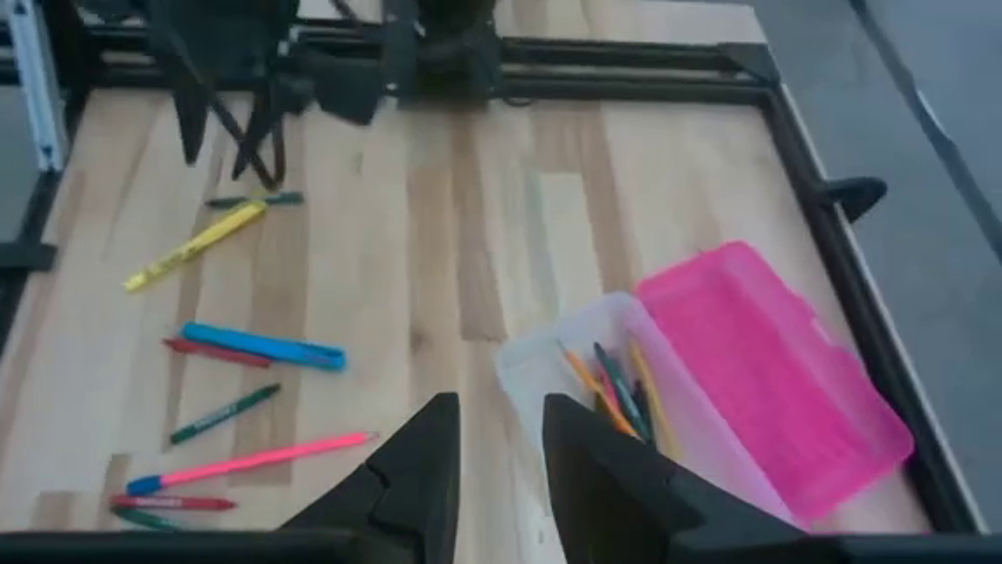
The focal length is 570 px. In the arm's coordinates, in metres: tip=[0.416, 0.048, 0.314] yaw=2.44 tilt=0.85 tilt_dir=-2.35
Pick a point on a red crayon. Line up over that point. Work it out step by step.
Red crayon: at (177, 503)
Spot straight below the gripper: (423, 562)
Offset right in the picture ~ -0.175 m
Offset up in the picture ~ 0.035 m
Picture right, in the arm's axes = (cos(yaw), sin(yaw)) = (cos(2.44), sin(2.44)) = (-0.764, 0.645)
Picture up, in the arm's axes = (-sin(yaw), cos(yaw)) = (-0.645, -0.764)
Move = offset right * picture right + offset up * picture up = -0.175 * (-0.764, 0.645) + 0.035 * (-0.645, -0.764) = (0.111, -0.140) m
New position = tip + move = (0.416, 0.048) + (0.111, -0.140) = (0.527, -0.092) m
Length of the move = sqrt(0.111**2 + (-0.140)**2) = 0.179 m
Already lined up (within 0.02 m)? 0.179 >= 0.02, so no
